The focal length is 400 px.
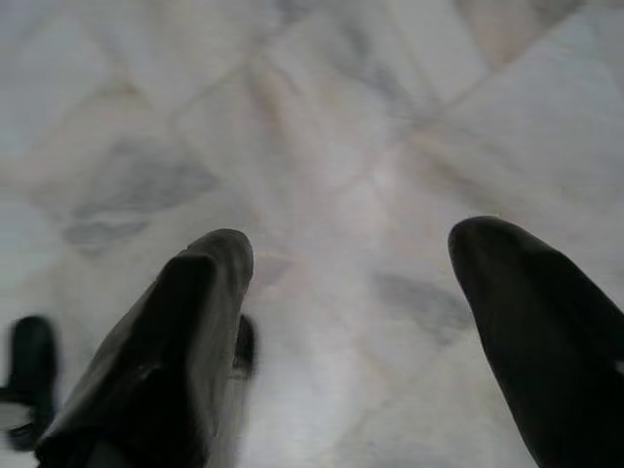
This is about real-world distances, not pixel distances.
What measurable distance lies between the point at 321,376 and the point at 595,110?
2.668 feet

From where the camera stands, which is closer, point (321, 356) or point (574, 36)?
point (321, 356)

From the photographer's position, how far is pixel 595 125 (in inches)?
33.44

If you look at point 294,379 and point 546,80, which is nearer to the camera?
point 294,379

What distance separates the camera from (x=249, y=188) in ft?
2.102

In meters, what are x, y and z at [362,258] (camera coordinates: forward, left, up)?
(0.640, -0.082, -0.042)

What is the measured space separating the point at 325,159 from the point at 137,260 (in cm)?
33.9

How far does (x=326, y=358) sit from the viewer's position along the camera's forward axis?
622 mm

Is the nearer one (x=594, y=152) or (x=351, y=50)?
(x=351, y=50)

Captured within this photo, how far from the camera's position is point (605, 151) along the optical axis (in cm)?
84.7

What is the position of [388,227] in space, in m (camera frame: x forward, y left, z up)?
(0.648, -0.127, 0.009)

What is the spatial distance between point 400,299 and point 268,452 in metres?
0.313

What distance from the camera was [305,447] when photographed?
0.609m

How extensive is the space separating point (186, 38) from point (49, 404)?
0.653 metres

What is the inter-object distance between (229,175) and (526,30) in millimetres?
719

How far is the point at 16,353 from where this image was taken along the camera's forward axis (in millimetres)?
588

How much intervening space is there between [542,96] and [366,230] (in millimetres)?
535

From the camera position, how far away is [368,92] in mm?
674

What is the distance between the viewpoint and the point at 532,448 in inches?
2.90

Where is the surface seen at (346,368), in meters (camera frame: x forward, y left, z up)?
(0.622, -0.055, -0.213)

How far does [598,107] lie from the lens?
85.2 centimetres
